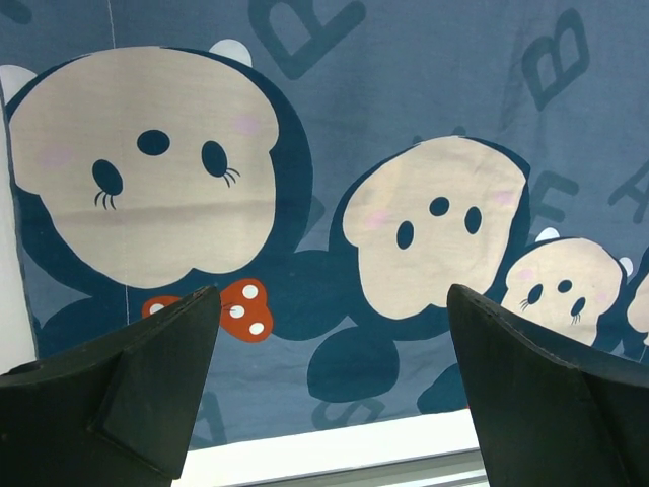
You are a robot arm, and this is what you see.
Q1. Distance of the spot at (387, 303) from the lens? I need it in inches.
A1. 11.3 inches

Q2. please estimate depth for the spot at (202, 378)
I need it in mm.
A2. 130 millimetres

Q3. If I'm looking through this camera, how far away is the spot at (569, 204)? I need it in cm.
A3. 30.5 centimetres

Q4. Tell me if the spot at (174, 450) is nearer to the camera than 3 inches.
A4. no

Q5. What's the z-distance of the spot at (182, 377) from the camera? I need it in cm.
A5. 11.3 centimetres

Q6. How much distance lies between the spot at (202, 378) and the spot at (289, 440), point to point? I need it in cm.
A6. 21.2 centimetres

